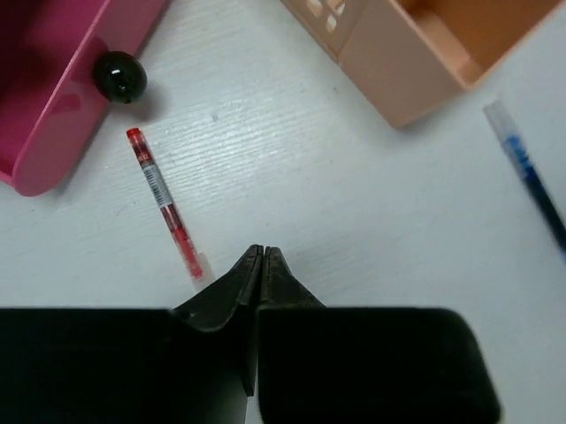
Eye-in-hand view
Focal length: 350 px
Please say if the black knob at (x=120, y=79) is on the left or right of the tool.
Left
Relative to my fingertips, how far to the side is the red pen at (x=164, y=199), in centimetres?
7.3 cm left
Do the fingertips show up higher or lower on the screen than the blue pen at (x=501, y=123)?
Lower
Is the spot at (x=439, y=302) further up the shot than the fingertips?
No
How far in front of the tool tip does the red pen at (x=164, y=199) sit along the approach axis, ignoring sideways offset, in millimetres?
Roughly 79 mm
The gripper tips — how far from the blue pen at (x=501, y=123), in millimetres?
Roughly 229 mm
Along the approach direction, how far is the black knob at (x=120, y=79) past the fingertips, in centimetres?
Roughly 10.8 cm
